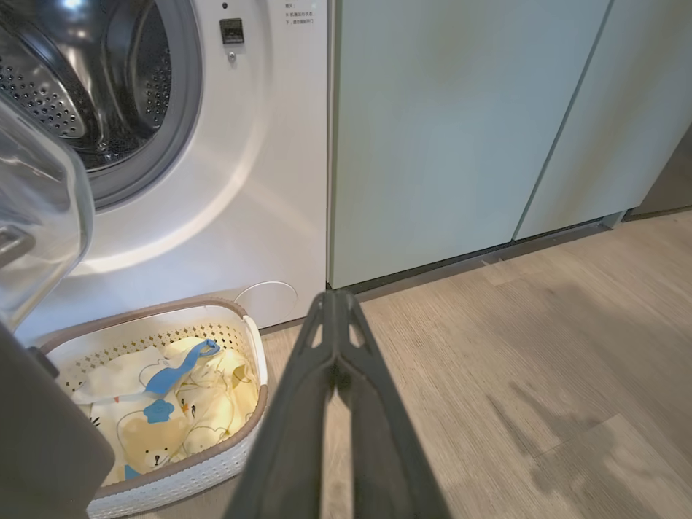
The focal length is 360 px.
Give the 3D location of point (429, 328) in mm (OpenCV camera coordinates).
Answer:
(158, 133, 700)

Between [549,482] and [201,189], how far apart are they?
0.61 meters

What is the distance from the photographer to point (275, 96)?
0.38 metres

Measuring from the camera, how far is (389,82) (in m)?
0.42

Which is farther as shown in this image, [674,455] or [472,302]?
[472,302]

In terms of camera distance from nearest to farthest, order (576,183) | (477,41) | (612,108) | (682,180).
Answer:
(477,41), (612,108), (576,183), (682,180)

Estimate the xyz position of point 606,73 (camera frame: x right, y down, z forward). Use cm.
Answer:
(42.3, -30.2, 57.1)

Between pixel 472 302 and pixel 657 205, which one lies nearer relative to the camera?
pixel 472 302

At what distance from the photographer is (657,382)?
2.052ft

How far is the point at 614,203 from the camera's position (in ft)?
2.87

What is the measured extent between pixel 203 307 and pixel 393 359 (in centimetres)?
33.3

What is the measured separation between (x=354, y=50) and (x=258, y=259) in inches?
11.85

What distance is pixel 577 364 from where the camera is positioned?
2.142ft

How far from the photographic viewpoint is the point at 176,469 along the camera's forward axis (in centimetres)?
37.2

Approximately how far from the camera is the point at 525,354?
2.177 ft

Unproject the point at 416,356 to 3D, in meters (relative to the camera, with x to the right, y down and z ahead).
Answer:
(0.124, 0.173, 0.650)

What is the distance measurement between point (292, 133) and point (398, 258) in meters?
0.32

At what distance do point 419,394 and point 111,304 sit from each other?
48.1 centimetres

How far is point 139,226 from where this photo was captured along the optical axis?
441mm

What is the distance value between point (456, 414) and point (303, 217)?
1.271 feet

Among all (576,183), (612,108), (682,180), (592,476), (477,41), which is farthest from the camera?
(682,180)

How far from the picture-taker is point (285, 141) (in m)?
0.42
